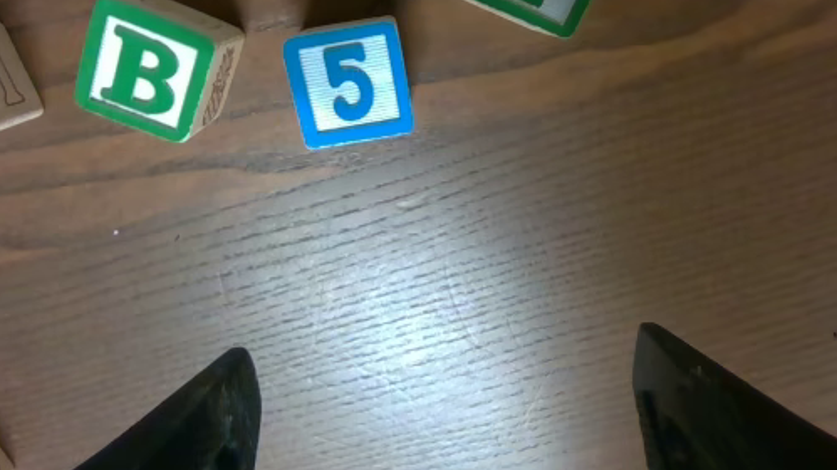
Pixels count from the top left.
the blue-topped block at 346,74 grasp width: 29 millimeters
the blue-topped block at 346,74 depth estimate: 141 millimeters
